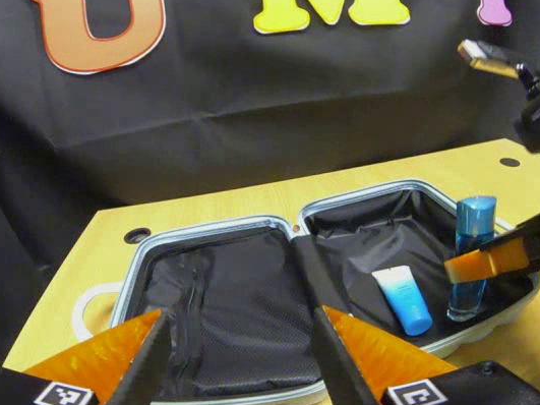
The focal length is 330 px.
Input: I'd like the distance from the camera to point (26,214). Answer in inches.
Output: 22.9 inches.
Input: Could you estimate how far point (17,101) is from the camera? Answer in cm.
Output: 47.1 centimetres.
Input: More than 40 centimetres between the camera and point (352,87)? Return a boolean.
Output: True
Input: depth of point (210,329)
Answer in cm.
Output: 30.0 centimetres.
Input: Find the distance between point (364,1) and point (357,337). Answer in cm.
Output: 65.0 centimetres.
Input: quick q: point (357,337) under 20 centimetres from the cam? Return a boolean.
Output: True
